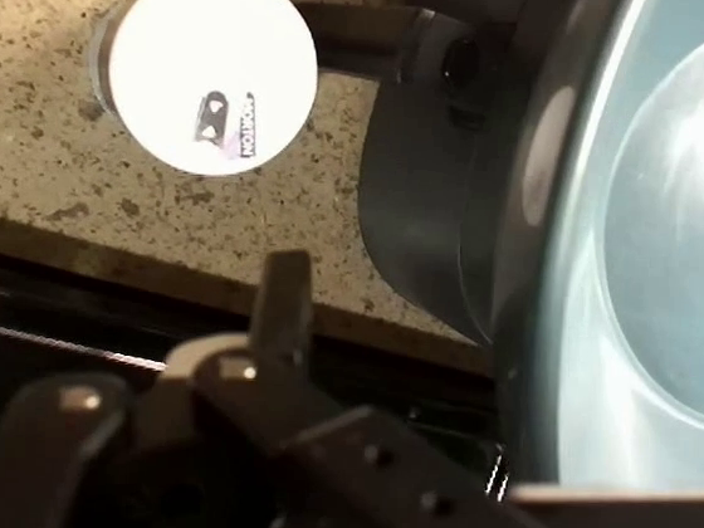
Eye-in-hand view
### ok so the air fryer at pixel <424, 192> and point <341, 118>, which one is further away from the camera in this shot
My answer is point <341, 118>.

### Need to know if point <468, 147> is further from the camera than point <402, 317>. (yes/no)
No

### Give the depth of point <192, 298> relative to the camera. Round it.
About 53 centimeters from the camera.

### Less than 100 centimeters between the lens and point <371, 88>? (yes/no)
Yes

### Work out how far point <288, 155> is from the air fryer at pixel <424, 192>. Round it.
Just about 11 centimeters.

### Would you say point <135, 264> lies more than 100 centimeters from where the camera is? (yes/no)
No

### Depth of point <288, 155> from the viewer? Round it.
It's about 53 centimeters away.

